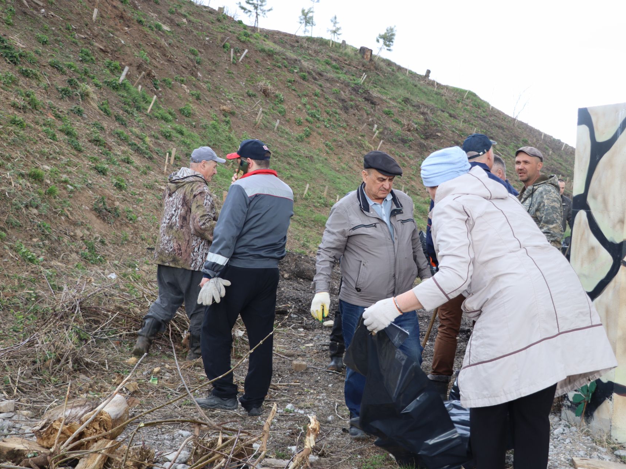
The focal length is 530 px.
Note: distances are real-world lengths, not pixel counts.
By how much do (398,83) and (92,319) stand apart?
2893 cm

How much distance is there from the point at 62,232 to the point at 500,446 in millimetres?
6587

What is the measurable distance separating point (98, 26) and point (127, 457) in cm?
1545

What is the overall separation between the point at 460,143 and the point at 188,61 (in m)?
14.8

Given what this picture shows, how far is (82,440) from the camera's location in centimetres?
236

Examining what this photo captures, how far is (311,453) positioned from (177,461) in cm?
76

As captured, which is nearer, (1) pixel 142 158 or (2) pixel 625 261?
(2) pixel 625 261

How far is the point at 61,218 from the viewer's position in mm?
7475

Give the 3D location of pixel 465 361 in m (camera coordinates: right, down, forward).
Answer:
(0.68, 0.57, 2.37)

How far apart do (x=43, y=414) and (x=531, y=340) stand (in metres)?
3.14

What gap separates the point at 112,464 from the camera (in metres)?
2.50

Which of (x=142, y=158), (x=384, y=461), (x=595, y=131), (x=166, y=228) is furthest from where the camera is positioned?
(x=142, y=158)

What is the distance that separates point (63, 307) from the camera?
474 centimetres

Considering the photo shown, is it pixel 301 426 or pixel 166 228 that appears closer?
pixel 301 426

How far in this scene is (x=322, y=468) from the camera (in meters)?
3.00

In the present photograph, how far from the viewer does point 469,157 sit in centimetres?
347

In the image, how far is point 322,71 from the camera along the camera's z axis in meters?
25.9

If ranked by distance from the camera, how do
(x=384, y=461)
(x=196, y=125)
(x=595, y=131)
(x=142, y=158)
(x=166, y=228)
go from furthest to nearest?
1. (x=196, y=125)
2. (x=142, y=158)
3. (x=166, y=228)
4. (x=595, y=131)
5. (x=384, y=461)

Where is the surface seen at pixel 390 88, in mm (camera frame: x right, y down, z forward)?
(4364, -8290, 29949)

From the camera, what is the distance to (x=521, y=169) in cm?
450

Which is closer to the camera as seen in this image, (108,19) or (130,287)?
(130,287)

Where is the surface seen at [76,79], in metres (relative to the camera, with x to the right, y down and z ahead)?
(-5.44, -3.58, 12.01)

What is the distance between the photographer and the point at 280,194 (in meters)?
3.78
